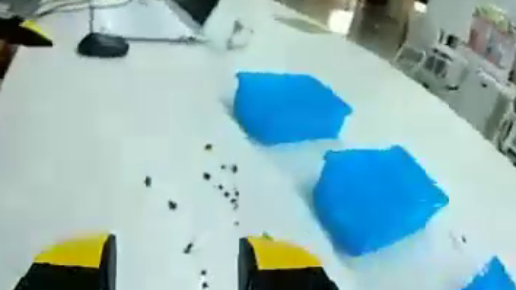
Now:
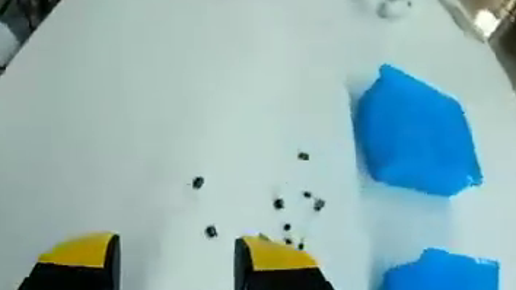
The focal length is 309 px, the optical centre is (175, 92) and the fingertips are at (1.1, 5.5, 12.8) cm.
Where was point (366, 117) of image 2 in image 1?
[240, 110]
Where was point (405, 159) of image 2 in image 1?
[283, 122]
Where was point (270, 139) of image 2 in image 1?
[181, 149]
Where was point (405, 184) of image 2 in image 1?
[294, 139]
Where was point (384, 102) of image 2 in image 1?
[249, 96]
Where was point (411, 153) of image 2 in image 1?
[286, 117]
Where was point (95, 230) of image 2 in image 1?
[88, 233]
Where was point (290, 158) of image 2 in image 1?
[200, 151]
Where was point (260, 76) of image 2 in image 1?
[156, 114]
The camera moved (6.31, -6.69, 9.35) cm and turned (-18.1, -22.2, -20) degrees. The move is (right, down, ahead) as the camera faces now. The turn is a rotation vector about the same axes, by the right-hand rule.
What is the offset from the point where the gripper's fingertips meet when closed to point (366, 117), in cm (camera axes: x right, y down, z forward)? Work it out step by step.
Match in image 1: (240, 110)
Lens distortion: large, but it has little effect on this depth
With the camera's turn undone = (240, 110) rotated by (18.1, 22.2, 20) degrees = (391, 56)
Disparity in y = 56 - 117 = -61 px
Pixels from centre = 56 - 92 = -36 px
Depth = (focal length * move down - pixels from centre * move ahead) / disparity = (309 * (-6.69) - (-36) * 9.35) / (-61) = (-2067.21 - (-336.6)) / (-61) = -1730.61 / (-61) = 28.4 cm
Right of the camera ≈ 20.4 cm
Down from the camera ≈ 2.7 cm
From the fingertips = (right, down, depth) - fingertips = (20.4, 2.7, 28.4) - (1.1, 5.5, 12.8) = (19.3, -2.8, 15.6) cm
Is that point where the fingertips would close? no
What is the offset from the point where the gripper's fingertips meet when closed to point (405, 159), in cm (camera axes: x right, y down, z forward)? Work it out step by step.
Match in image 1: (283, 122)
Lens distortion: too large to triangulate
Depth by eye ≈ 21.3 cm
Right of the camera ≈ 20.4 cm
Down from the camera ≈ 6.0 cm
From the fingertips = (right, down, depth) - fingertips = (20.4, 6.0, 21.3) - (1.1, 5.5, 12.8) = (19.3, 0.5, 8.5) cm
Is that point where the fingertips would close? no
